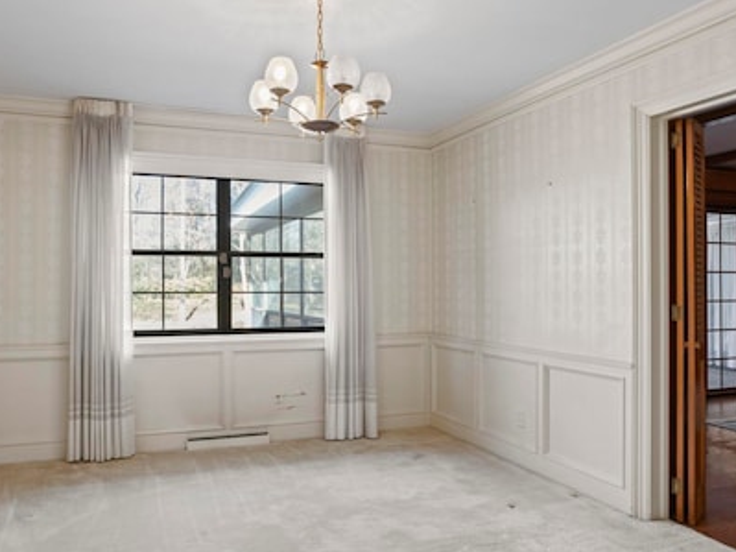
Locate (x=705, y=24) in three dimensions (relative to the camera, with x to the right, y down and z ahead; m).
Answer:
(1.64, -1.23, 3.22)

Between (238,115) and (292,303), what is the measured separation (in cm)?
165

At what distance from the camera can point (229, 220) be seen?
5.21m

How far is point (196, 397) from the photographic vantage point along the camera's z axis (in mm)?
4912

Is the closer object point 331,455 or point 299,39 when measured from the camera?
point 299,39

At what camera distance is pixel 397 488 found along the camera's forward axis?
4.02 m

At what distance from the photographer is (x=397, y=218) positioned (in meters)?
5.65

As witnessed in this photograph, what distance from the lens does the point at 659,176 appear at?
3.63 metres

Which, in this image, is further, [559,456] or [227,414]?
[227,414]

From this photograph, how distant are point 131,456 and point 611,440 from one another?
328 centimetres

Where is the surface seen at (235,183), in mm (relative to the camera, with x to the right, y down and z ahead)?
(-1131, -780, 5236)

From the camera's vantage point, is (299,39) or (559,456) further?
(559,456)

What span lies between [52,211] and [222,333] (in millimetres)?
1624

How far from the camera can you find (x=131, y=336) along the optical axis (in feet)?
15.1

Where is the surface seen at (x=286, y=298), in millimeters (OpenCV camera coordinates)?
(-718, 192, 5447)

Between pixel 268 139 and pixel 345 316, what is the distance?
5.29 ft

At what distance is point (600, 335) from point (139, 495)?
117 inches

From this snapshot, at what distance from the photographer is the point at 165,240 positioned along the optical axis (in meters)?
5.02

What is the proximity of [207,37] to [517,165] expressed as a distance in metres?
2.39

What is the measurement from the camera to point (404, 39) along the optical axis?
3.51m

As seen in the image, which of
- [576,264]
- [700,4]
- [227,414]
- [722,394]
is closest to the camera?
[700,4]

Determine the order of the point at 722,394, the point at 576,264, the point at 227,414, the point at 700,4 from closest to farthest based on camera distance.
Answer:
the point at 700,4 < the point at 576,264 < the point at 227,414 < the point at 722,394

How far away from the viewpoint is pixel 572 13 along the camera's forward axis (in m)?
3.24
